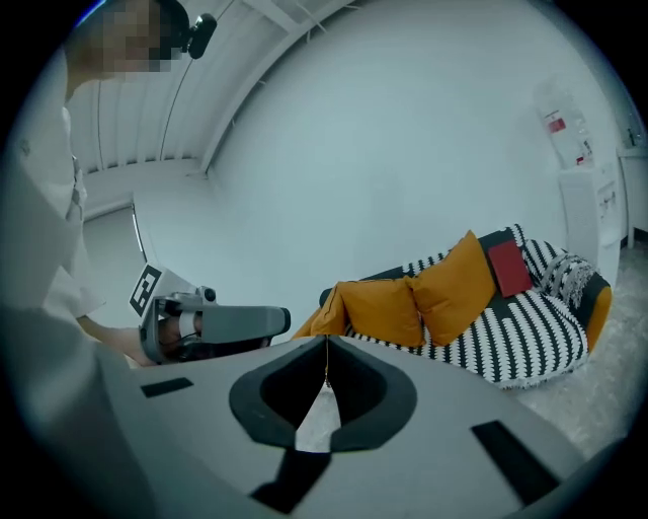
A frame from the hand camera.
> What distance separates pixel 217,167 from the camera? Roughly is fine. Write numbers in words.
one hundred sixty-three centimetres
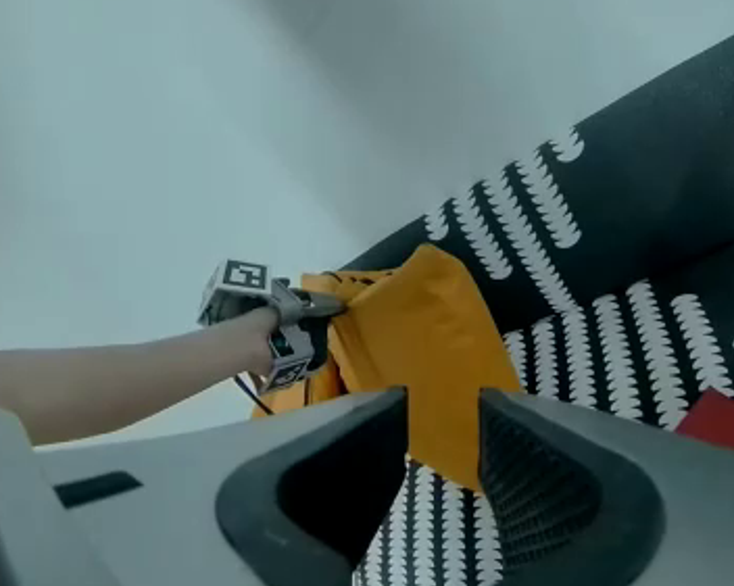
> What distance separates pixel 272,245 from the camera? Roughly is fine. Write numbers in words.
seventy-nine centimetres
